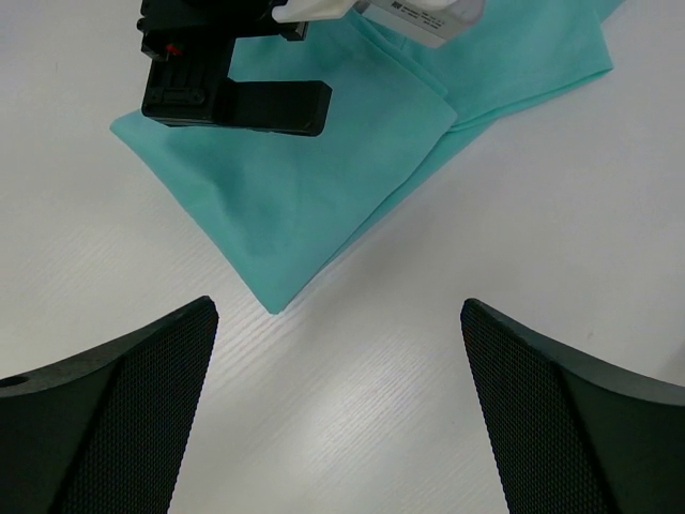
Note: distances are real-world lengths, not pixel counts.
the spot at [356, 442] to the spot at [113, 450] dist: 0.25 m.
distance camera to the spot at [617, 239]: 0.31 m.
the spot at [113, 450] z-depth: 0.08 m.
the spot at [461, 465] distance from viewpoint: 0.31 m.
the spot at [335, 140] depth value: 0.31 m.
the spot at [8, 390] depth (from camera): 0.07 m.
